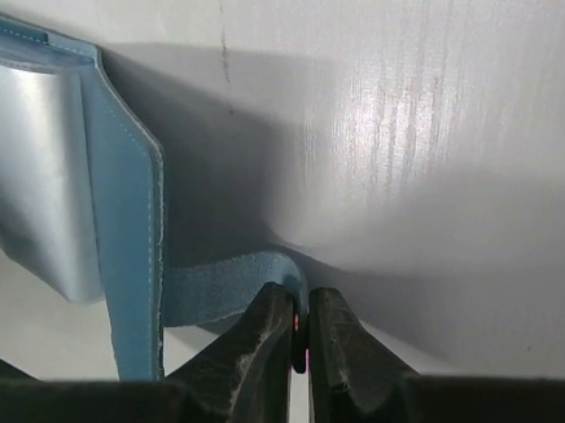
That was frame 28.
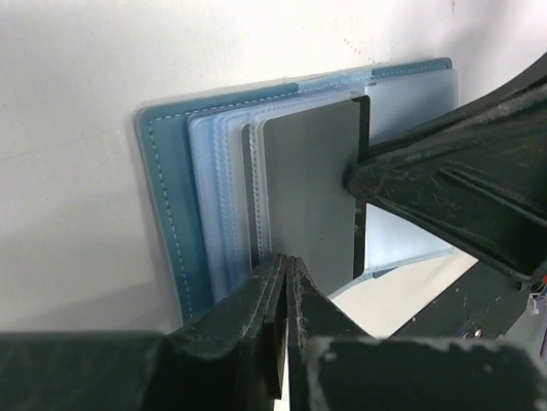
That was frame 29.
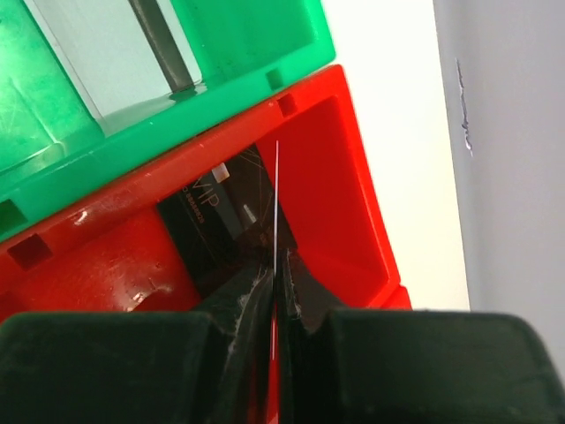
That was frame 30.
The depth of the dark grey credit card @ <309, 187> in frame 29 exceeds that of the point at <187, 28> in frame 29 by 1.5 in.
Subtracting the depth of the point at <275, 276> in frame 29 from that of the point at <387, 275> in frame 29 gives 4.5 in.
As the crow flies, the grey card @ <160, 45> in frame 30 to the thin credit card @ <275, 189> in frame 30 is 3.7 in.
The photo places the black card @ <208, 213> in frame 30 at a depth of 7.3 in.
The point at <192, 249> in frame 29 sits 5.4 in from the camera.
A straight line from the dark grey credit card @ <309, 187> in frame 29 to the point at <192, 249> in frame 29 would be 2.0 in long.
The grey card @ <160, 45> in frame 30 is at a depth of 6.4 in.
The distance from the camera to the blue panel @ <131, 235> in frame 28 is 6.2 in.
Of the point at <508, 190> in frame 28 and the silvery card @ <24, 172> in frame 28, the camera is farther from the silvery card @ <24, 172> in frame 28.
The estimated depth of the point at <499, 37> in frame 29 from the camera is 9.1 in.
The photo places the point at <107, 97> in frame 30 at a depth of 5.9 in.
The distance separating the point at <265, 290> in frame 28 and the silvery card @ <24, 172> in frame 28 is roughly 3.7 in.
